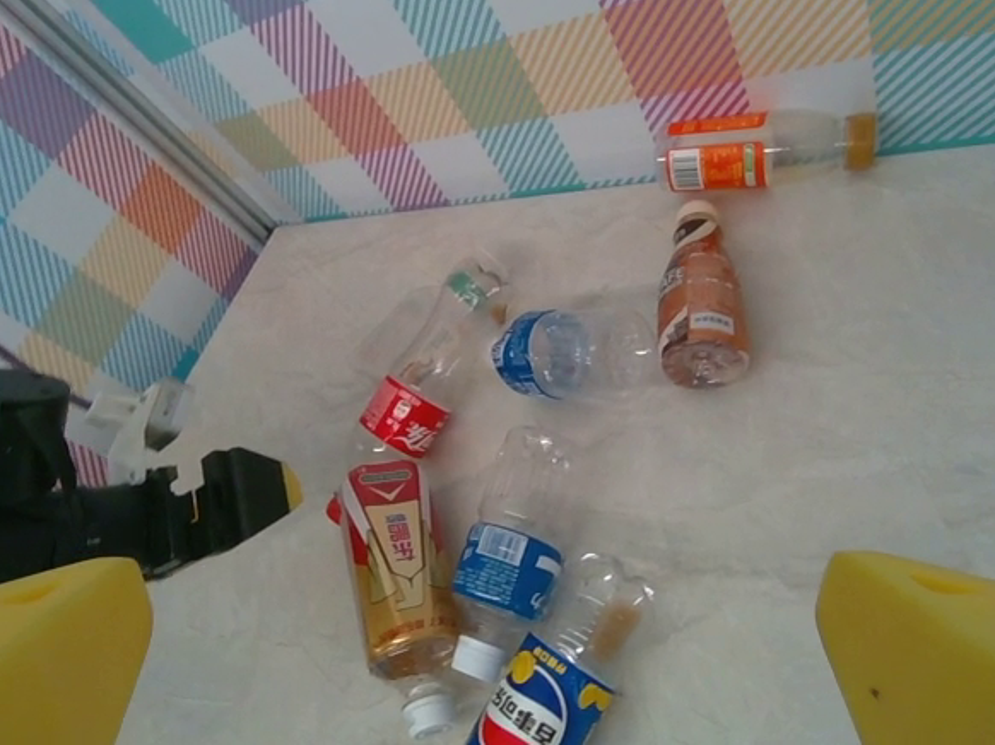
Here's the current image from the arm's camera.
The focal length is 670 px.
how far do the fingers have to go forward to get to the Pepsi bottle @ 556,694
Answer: About 0.169 m.
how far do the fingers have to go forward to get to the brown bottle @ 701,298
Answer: About 0.351 m.
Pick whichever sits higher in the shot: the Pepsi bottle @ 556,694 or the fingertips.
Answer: The fingertips are higher in the shot.
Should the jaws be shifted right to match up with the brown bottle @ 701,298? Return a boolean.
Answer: True
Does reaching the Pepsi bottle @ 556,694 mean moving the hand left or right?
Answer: I'd say right.
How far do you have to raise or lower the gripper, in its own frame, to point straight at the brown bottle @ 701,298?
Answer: It's 0.104 m down.
